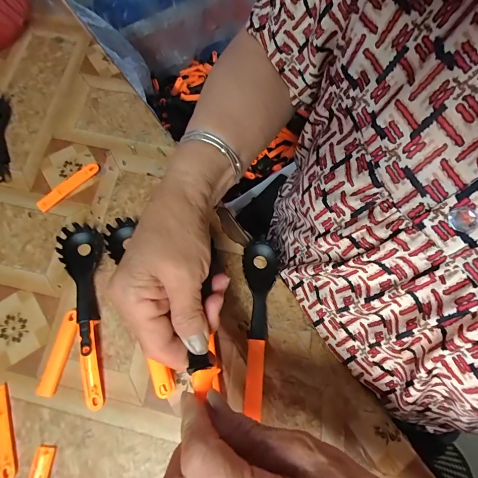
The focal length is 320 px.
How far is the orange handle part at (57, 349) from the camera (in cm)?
29.6
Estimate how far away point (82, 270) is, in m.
0.301
